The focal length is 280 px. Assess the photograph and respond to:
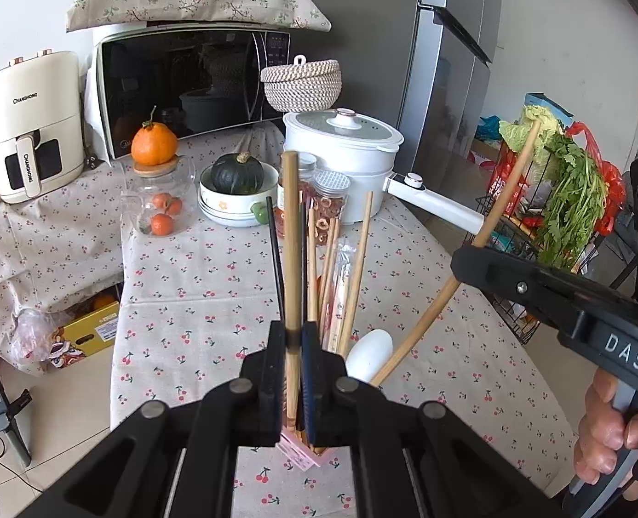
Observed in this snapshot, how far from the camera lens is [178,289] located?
371 millimetres

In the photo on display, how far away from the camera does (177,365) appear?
290mm

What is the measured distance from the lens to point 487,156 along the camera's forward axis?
7.291 ft

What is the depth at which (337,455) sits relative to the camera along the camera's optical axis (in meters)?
0.24

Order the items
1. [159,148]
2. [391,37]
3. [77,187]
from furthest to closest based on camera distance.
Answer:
[391,37]
[77,187]
[159,148]

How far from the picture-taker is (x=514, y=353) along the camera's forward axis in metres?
0.36

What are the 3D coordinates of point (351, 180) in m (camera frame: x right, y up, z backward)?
(0.057, 0.134, -0.471)

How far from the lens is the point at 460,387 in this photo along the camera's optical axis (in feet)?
1.05

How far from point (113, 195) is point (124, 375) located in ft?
1.35

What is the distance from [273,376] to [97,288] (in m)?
0.66

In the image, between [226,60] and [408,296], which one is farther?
[226,60]

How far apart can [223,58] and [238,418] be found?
63.9cm

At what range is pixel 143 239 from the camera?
1.422ft

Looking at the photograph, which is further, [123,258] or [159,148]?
[123,258]

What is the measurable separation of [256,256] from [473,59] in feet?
3.23

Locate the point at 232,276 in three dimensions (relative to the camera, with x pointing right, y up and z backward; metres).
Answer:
(-0.130, -0.026, -0.411)

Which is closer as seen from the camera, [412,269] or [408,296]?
[408,296]

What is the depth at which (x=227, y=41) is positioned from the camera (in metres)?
0.44

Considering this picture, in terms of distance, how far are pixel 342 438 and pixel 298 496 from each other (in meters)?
0.23

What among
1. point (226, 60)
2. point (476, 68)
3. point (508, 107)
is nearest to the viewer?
point (226, 60)

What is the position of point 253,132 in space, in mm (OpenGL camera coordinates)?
(-172, 343, -694)

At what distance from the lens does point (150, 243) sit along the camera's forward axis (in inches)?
16.89

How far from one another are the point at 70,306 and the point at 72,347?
12.0cm
